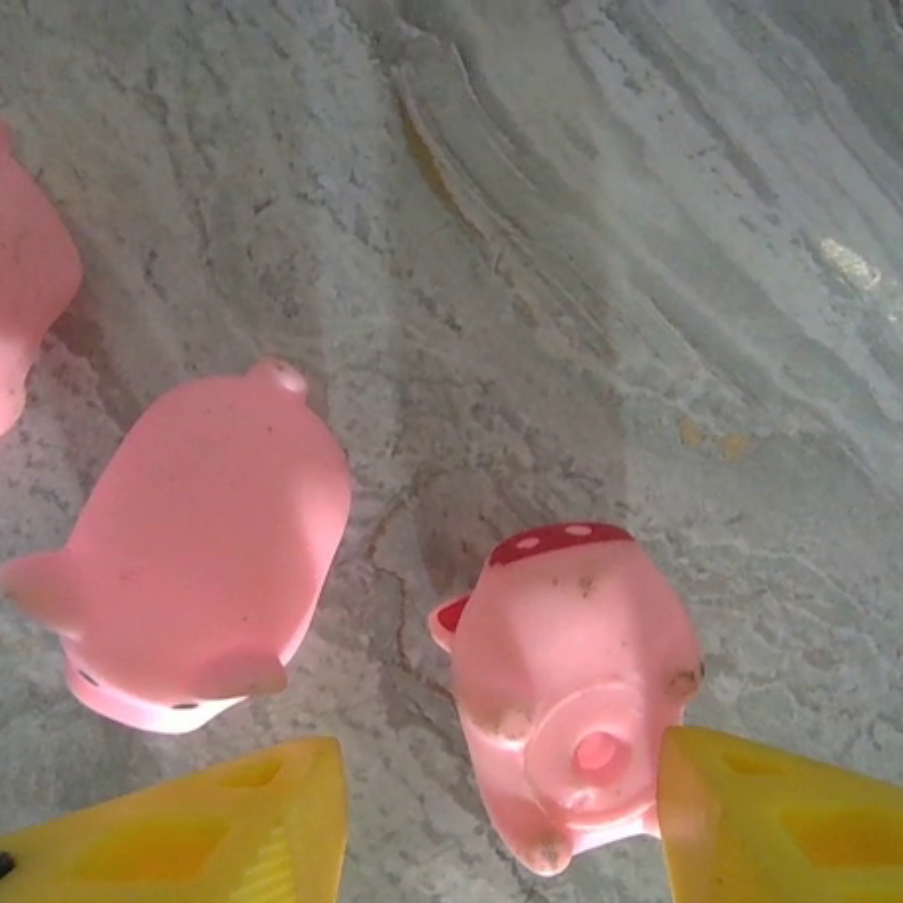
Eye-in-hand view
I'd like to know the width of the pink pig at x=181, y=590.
3.1 centimeters.
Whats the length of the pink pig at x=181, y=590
4.5 centimeters.
